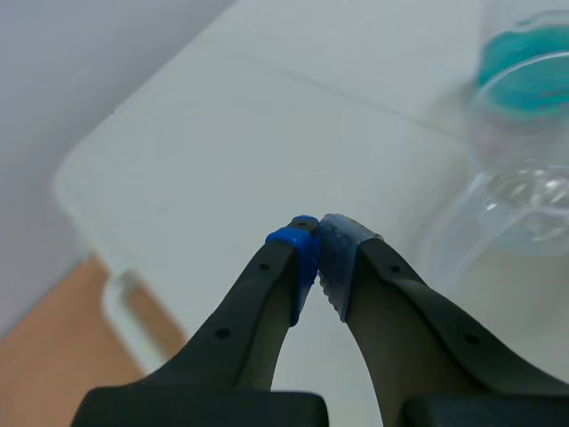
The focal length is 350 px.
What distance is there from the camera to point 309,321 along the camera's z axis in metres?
0.24

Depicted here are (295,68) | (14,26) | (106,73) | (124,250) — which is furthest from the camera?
(106,73)

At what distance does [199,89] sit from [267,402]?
1.438ft

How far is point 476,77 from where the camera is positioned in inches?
11.97

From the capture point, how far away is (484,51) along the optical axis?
283 mm

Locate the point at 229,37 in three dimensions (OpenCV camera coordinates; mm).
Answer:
(-77, -245, 466)

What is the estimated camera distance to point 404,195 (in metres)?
0.27

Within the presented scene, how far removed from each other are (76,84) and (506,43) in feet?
1.82

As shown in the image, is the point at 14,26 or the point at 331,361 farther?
the point at 14,26

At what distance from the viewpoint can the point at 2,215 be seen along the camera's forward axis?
53.0 centimetres

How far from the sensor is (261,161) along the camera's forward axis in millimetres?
336

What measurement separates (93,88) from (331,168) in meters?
0.45

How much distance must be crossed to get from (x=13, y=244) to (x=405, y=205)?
0.61m

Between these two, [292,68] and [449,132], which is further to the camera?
[292,68]

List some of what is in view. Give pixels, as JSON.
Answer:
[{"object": "empty beaker", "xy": [511, 221]}]

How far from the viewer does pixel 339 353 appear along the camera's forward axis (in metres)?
0.23

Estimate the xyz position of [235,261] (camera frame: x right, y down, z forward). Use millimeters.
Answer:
(-43, 33, 288)

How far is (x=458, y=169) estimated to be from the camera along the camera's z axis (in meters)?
0.27
